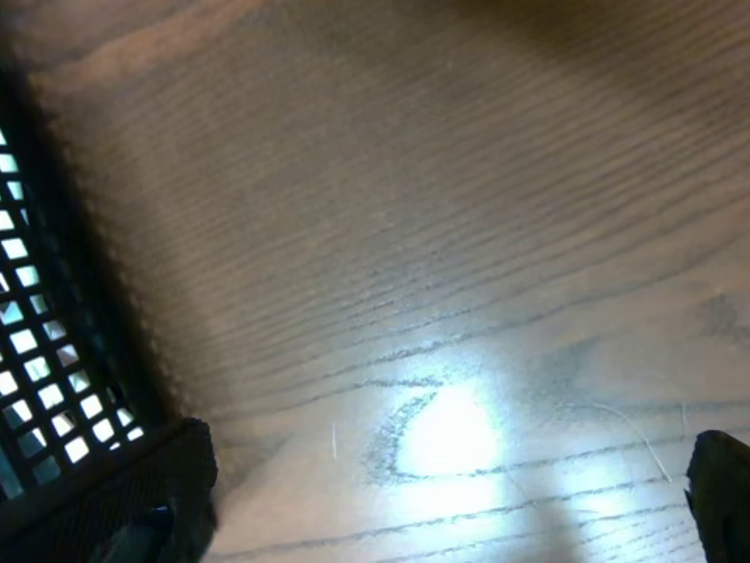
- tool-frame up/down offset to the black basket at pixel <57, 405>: 6.0 cm down
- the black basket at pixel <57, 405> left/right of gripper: left
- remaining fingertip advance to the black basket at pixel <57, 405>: 9.1 cm
